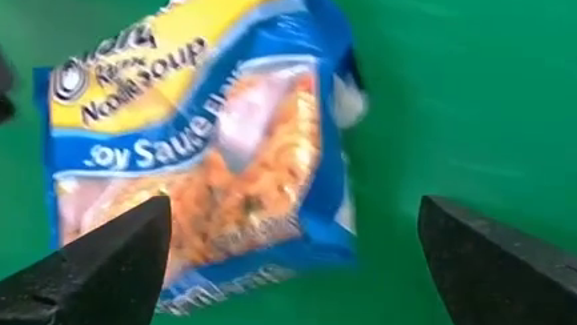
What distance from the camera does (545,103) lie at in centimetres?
11.4

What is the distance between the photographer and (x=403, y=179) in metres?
0.131

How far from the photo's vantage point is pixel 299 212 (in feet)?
0.348

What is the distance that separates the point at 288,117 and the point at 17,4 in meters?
0.305

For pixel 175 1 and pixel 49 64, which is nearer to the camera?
pixel 175 1

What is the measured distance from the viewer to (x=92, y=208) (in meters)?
0.153

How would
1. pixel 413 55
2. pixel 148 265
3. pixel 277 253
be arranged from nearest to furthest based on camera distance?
pixel 148 265 → pixel 277 253 → pixel 413 55

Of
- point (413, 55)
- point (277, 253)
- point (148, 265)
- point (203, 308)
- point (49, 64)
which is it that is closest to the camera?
point (148, 265)

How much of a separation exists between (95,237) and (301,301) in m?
0.080

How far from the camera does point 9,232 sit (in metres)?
0.250

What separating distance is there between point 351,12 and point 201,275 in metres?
0.100

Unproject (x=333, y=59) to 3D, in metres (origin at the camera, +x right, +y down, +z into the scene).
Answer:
(0.012, -0.028, 0.117)

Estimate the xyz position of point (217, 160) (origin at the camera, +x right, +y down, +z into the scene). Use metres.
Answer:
(-0.021, -0.001, 0.126)

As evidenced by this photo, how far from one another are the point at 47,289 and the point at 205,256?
63 mm

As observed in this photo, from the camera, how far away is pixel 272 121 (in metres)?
0.118

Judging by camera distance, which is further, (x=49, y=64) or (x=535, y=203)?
(x=49, y=64)

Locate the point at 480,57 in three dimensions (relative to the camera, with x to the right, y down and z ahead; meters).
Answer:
(0.054, -0.030, 0.125)

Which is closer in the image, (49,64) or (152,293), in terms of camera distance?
(152,293)

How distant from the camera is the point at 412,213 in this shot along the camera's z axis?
0.418 feet

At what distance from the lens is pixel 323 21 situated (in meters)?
0.122

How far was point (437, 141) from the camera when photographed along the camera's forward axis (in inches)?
5.01

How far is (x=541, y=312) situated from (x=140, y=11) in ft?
0.711
